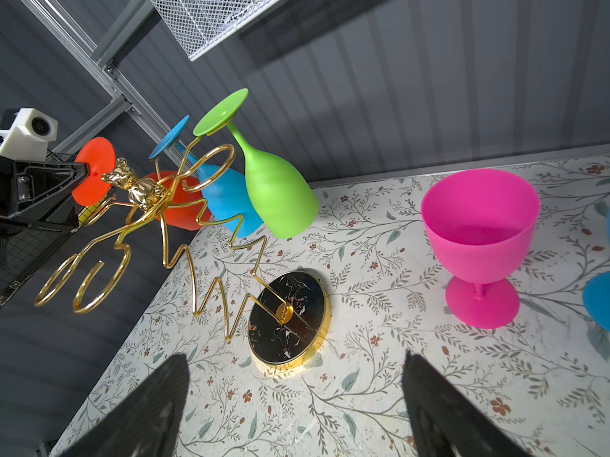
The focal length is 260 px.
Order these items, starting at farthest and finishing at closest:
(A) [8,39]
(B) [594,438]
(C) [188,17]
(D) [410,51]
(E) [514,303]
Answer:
(A) [8,39]
(D) [410,51]
(C) [188,17]
(E) [514,303]
(B) [594,438]

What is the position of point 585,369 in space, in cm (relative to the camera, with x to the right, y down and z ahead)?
(26.5, 12.5, 25.7)

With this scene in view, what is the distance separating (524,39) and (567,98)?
106 millimetres

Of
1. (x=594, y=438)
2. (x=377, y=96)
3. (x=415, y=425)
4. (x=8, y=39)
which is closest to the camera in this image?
(x=415, y=425)

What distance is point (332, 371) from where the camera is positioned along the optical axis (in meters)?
0.366

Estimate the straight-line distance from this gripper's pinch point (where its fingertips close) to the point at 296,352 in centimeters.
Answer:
31.7

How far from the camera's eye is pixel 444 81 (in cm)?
40.3

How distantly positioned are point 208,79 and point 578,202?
0.676 metres

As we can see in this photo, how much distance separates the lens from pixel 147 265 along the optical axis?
754 millimetres

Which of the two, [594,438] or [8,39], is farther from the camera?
[8,39]

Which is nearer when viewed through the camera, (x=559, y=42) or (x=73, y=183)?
(x=73, y=183)

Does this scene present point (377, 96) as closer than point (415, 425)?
No

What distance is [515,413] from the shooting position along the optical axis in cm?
26.2

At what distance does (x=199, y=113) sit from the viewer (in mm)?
665

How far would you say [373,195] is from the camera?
1.745ft

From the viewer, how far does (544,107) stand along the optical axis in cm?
38.4

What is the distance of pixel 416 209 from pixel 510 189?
0.225m

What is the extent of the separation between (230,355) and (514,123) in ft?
1.967

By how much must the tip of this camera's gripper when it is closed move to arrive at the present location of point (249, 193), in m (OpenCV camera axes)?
(-0.070, -0.092, 0.243)

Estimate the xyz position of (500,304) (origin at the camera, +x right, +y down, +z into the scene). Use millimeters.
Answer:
(231, 85, 316)

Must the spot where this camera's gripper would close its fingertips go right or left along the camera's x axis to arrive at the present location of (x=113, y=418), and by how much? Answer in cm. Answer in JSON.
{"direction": "left", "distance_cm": 4.4}

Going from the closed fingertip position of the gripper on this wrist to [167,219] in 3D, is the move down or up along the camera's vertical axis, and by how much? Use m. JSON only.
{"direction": "up", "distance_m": 0.059}

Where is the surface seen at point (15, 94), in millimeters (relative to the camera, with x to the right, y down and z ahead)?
(-635, -277, 530)

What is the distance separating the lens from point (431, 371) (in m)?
0.081

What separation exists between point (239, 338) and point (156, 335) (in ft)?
0.889

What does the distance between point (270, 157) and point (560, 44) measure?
0.385m

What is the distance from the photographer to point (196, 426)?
1.363 ft
